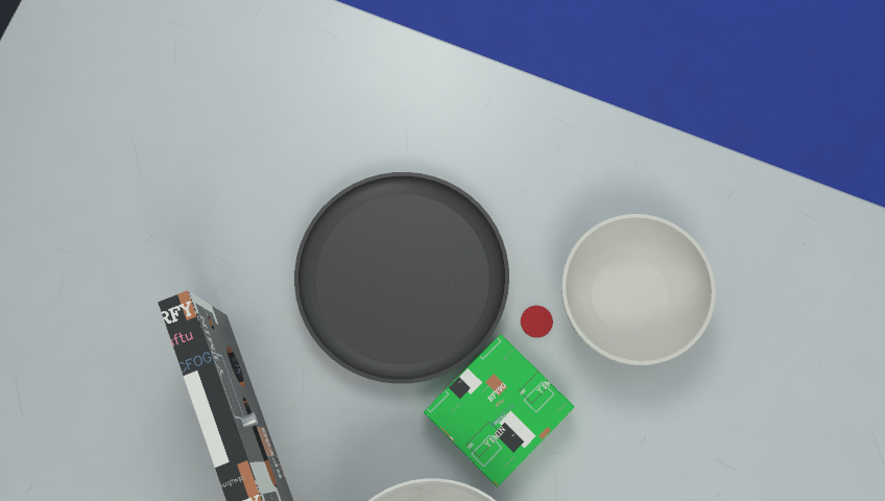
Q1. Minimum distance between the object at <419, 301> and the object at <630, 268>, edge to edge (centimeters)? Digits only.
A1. 4.1

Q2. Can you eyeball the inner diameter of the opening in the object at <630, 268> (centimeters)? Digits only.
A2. 10.8

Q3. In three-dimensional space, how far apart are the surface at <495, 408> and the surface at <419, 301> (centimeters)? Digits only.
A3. 10.4

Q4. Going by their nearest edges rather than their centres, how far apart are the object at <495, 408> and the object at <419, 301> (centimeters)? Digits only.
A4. 0.3

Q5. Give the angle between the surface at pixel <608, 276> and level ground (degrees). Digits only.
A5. 0

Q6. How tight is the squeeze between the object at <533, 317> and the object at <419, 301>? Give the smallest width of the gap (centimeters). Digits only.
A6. 1.7

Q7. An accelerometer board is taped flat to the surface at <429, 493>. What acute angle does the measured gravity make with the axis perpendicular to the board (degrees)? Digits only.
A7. 0

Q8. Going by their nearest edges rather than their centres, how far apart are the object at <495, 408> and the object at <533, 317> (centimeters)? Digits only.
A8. 1.7

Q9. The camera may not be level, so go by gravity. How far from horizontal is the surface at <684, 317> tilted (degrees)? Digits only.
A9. 42

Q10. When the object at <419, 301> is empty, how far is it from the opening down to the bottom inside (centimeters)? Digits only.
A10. 1.2

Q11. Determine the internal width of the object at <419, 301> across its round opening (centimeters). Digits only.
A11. 16.0

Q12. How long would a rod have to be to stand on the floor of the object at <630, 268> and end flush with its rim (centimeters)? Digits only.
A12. 3.5

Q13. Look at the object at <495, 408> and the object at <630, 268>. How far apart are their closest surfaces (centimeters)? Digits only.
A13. 3.9

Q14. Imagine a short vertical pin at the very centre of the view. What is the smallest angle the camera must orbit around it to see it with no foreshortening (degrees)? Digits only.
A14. 78

